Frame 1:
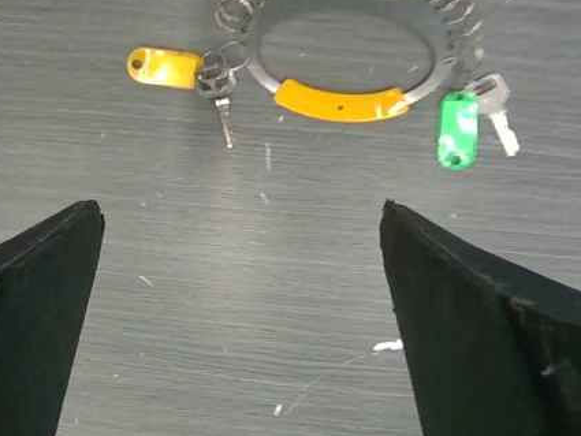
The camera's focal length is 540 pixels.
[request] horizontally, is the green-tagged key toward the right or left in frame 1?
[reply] Right
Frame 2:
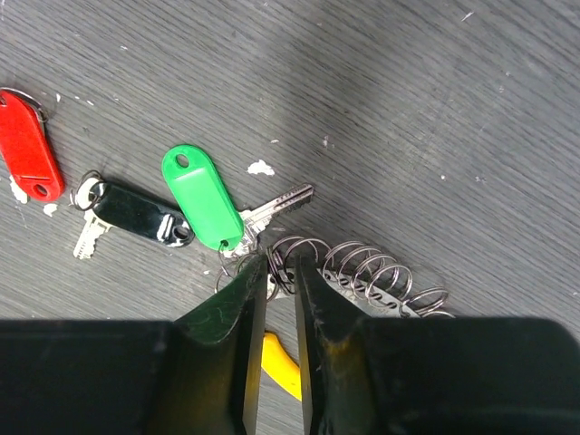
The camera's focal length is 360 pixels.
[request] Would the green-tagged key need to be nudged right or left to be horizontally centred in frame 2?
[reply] Right
